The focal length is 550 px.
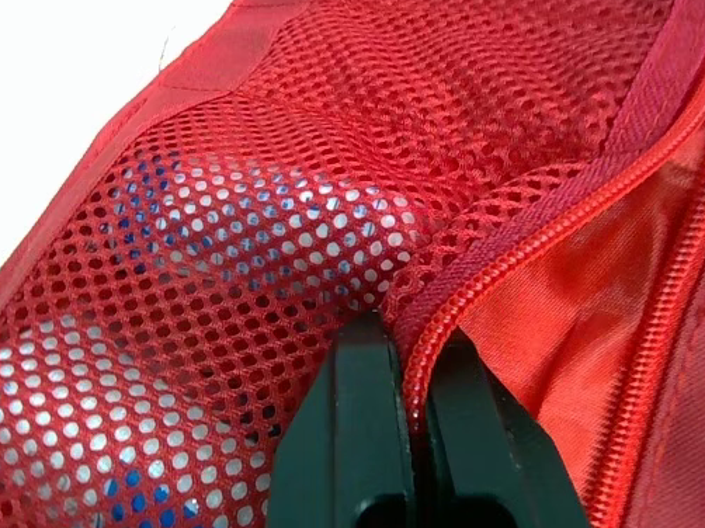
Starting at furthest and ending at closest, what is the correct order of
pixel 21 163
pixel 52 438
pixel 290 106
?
pixel 21 163 > pixel 290 106 > pixel 52 438

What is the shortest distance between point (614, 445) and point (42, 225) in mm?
114

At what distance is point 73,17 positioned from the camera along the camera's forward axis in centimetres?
19.7

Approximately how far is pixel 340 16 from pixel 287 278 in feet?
0.24

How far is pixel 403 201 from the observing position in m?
0.10

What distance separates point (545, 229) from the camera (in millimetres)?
84

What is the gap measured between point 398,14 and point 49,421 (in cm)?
11.2

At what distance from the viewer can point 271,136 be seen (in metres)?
0.11

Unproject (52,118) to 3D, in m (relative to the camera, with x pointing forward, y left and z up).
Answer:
(0.172, 0.094, 0.045)

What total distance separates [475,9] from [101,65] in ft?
0.40

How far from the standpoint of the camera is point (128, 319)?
98mm

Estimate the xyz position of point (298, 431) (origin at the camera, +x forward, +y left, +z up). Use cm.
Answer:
(6.3, 0.6, -1.9)

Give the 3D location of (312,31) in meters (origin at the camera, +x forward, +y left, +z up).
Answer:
(0.132, 0.009, 0.055)

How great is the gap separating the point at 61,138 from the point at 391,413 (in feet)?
0.49

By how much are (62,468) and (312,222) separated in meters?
0.06

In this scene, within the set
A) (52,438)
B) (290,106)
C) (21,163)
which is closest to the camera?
(52,438)

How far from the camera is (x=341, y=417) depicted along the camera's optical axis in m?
0.06

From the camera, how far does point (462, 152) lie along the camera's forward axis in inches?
4.17

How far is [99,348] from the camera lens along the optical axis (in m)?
0.10

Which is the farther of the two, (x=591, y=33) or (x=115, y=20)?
(x=115, y=20)

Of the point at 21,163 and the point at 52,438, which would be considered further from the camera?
the point at 21,163

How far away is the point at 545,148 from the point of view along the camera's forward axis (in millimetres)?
99
